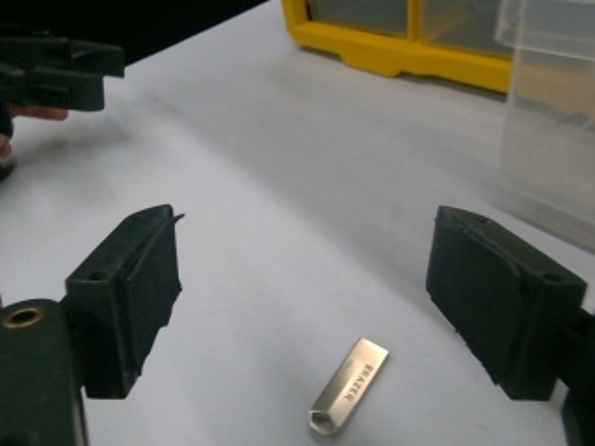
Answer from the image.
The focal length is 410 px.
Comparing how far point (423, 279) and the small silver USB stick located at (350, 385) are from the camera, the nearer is the small silver USB stick located at (350, 385).
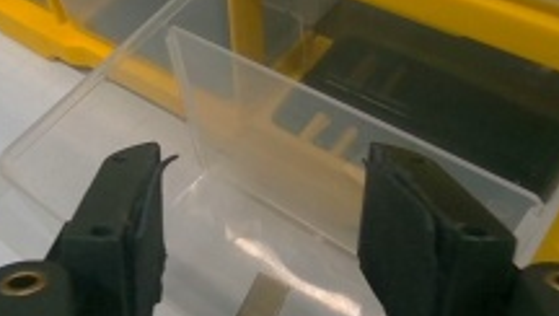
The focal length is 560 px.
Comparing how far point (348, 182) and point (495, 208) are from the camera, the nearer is point (495, 208).
